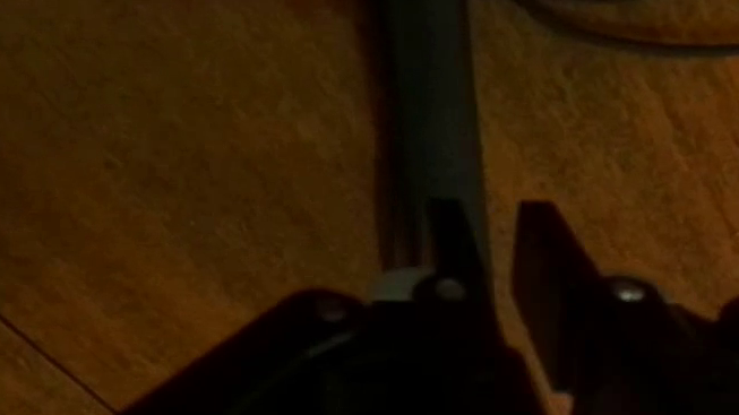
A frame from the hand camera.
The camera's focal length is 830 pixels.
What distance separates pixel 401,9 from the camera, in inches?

8.9in

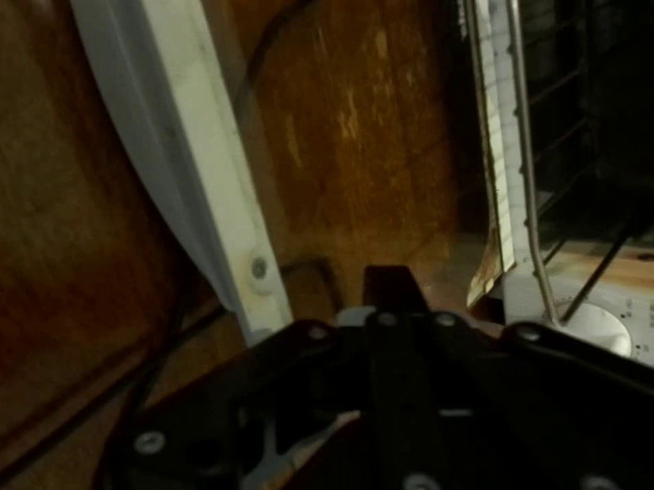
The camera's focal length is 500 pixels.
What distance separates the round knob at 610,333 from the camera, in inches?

9.2in

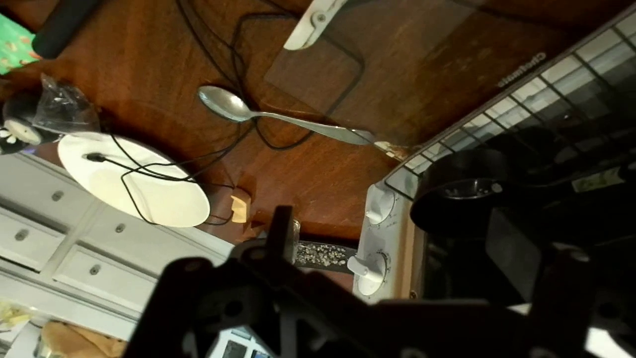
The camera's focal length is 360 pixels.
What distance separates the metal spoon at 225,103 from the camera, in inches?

15.6in

